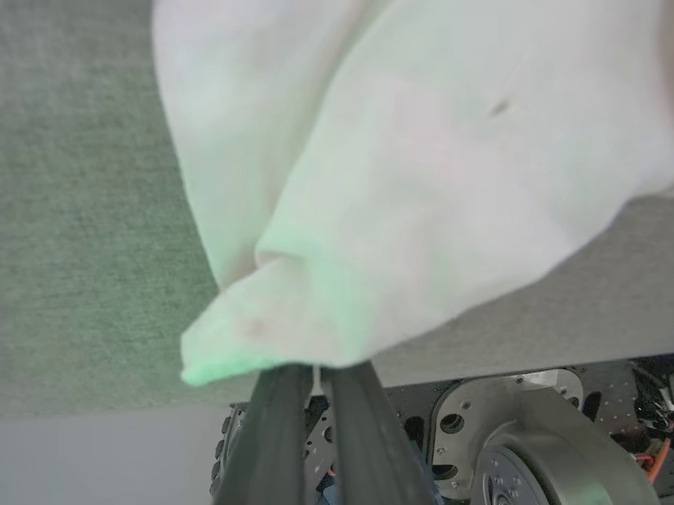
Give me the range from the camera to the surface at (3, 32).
I'd say 0.065m.
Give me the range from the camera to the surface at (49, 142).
I'd say 0.076m.
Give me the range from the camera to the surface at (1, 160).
I'd say 0.075m.
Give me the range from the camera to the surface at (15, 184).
I'd say 0.078m.
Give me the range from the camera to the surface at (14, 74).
I'd say 0.068m.
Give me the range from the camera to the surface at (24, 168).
I'd say 0.077m.
